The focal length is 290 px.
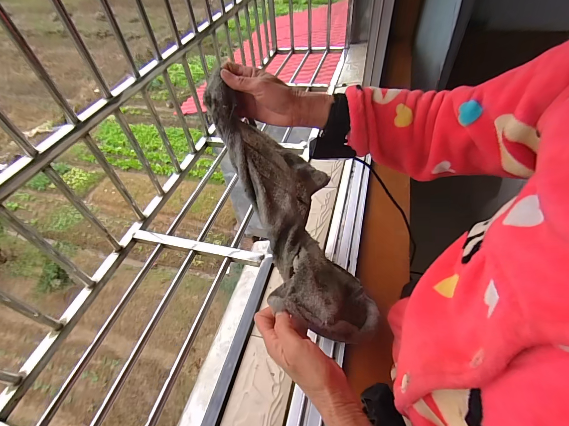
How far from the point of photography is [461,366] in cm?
21.8

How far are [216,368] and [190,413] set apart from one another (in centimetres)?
34.9

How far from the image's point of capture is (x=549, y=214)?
17.8 centimetres

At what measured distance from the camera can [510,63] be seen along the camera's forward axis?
7.099 ft

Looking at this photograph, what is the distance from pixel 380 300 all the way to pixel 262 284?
9.18 inches

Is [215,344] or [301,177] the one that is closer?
[301,177]

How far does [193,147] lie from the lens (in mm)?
945

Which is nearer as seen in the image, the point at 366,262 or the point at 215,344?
the point at 366,262

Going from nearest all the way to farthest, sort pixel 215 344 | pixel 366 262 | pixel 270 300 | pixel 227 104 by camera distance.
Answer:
pixel 270 300 → pixel 227 104 → pixel 366 262 → pixel 215 344

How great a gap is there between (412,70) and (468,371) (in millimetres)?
1704

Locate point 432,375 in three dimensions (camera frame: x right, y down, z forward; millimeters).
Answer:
(121, 133, 233)

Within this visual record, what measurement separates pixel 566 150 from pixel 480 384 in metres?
0.171

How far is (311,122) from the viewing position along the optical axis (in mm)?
426

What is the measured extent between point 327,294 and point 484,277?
18.7 centimetres

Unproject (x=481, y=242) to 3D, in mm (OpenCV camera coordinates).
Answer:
(179, 26, 259)

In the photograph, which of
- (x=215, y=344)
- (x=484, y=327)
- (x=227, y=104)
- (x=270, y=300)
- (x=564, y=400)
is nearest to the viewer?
(x=564, y=400)

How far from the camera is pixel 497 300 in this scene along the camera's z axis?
210 mm

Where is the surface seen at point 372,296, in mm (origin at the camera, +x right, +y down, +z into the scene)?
(172, 163, 555)

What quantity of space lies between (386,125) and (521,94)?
0.499ft

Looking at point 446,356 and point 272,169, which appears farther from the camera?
point 272,169

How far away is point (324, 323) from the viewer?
0.334 metres

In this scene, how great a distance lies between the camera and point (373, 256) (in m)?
0.597

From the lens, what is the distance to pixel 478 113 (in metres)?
0.321
